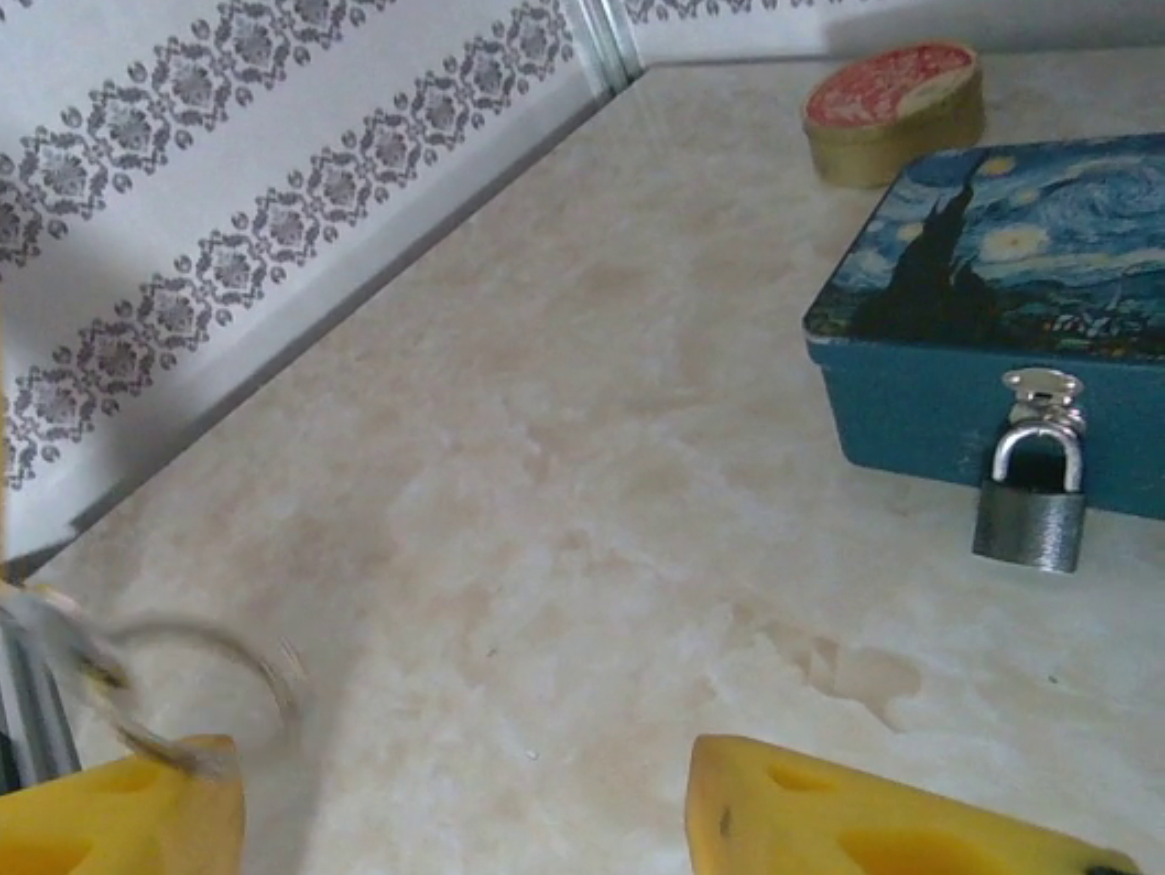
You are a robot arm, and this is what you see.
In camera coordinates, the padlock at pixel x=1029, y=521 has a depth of 11.8 in.
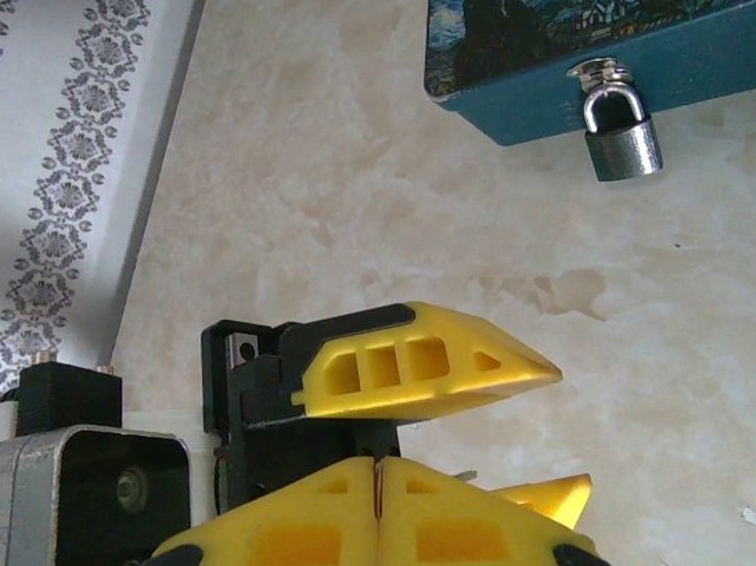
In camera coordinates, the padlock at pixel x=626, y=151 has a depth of 10.7 in.
